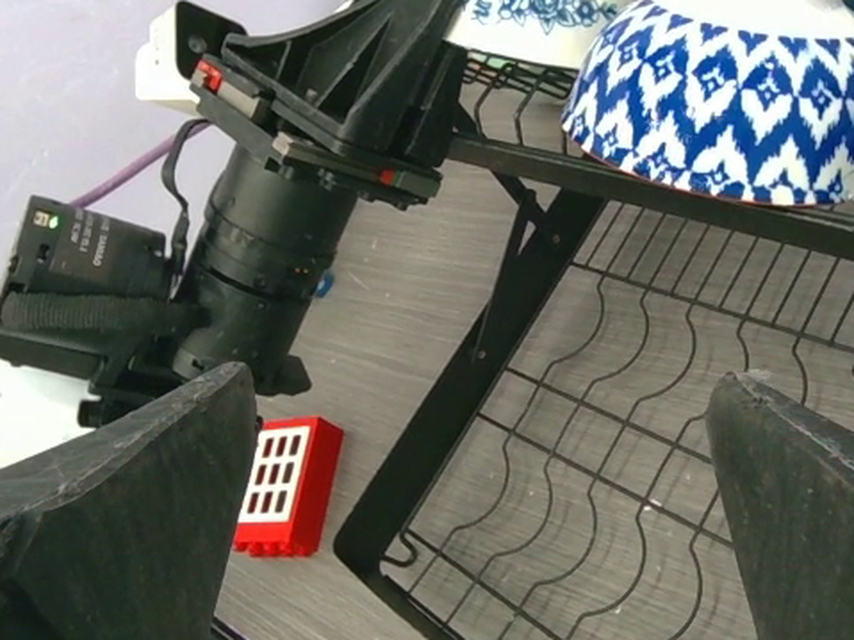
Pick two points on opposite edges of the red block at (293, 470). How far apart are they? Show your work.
True size: about 10.1 cm
Endpoints: (273, 555), (306, 418)
Size in pixels = sqrt((306 - 273)^2 + (555 - 418)^2) = 141 px
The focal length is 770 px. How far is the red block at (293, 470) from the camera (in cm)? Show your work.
Depth = focal length * true size / size in pixels = 770 * 10.1 / 141 = 55.2 cm
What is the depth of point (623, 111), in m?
0.230
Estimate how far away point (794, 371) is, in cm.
43.8
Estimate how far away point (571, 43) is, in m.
0.293
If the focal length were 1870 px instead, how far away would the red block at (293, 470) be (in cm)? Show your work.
Depth = focal length * true size / size in pixels = 1870 * 10.1 / 141 = 134.0 cm
